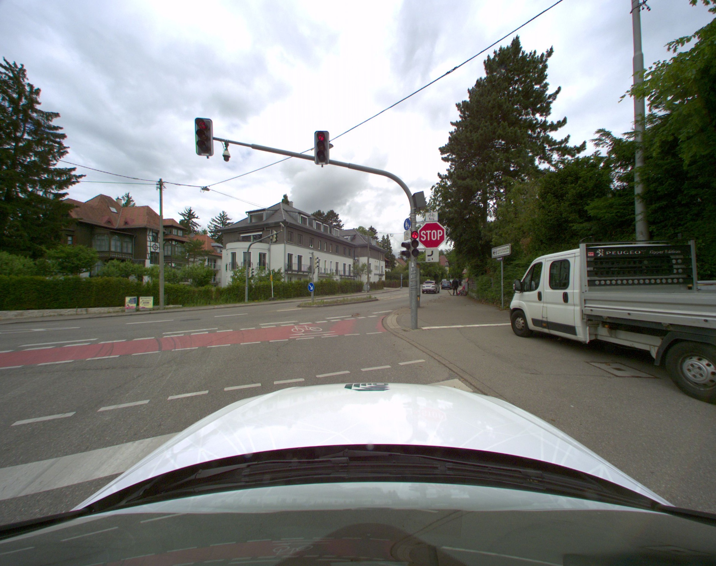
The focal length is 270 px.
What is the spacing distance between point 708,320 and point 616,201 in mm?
5826

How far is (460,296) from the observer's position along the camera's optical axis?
83.3 ft

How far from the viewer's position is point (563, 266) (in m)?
5.59

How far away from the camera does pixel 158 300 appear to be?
21.6 meters

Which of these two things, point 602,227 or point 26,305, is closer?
point 602,227

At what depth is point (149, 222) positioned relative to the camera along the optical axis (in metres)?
43.2

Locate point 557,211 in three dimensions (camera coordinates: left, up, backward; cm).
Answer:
(-653, 231, -899)

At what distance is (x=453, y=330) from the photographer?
8.34 m

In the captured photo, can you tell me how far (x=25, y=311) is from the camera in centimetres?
1759

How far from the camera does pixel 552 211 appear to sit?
361 inches

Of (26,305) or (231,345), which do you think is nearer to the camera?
(231,345)

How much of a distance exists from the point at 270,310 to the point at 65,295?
15.9 metres

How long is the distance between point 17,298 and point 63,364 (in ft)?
68.6

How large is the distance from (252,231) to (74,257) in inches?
700

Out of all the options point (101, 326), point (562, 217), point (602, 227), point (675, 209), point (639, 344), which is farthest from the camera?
point (101, 326)

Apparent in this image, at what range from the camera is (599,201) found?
7898mm

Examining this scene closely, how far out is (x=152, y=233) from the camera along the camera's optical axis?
141ft

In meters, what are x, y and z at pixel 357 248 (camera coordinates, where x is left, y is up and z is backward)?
(1.30, 7.26, -60.28)

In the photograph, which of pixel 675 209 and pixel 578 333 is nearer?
pixel 578 333

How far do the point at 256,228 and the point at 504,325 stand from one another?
35.9m

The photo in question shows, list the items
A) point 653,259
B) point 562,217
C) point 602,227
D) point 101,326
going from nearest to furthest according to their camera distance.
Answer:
point 653,259
point 602,227
point 562,217
point 101,326

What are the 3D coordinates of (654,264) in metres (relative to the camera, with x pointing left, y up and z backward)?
(-5.46, 0.31, -5.03)

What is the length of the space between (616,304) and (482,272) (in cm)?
1480
